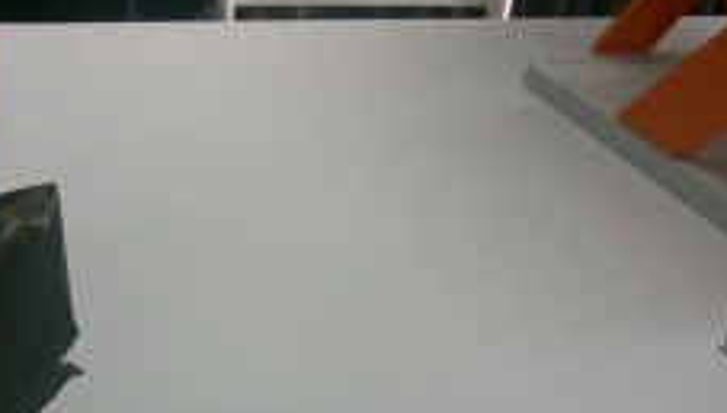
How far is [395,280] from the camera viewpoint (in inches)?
8.50

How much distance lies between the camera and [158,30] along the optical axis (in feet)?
1.261

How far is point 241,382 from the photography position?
17.4 centimetres

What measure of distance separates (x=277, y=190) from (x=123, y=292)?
0.244ft

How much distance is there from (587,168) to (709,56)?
64 mm

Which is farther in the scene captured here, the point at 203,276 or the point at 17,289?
the point at 203,276

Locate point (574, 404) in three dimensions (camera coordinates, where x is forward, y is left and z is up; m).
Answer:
(0.180, -0.054, -0.051)

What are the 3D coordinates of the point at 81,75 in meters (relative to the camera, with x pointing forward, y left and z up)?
(0.323, 0.134, 0.063)

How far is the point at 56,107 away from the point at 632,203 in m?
0.241

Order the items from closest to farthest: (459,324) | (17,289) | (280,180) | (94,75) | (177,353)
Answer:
(17,289), (177,353), (459,324), (280,180), (94,75)

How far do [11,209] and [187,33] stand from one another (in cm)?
32.4

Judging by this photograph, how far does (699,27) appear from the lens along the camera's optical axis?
477mm

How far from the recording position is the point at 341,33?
41.4cm

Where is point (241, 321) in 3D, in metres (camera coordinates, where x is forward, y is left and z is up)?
(0.192, 0.034, -0.032)

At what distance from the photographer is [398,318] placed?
20.1 cm

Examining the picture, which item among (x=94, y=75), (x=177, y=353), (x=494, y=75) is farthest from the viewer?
(x=494, y=75)

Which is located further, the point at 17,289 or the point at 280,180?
the point at 280,180

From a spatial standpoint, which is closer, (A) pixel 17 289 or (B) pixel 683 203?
(A) pixel 17 289

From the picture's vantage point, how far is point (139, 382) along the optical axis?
6.69 inches

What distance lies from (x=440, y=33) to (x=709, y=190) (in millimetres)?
215

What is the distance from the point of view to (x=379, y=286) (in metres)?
0.212

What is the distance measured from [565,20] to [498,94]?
0.169 m

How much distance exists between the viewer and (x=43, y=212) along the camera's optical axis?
85 millimetres
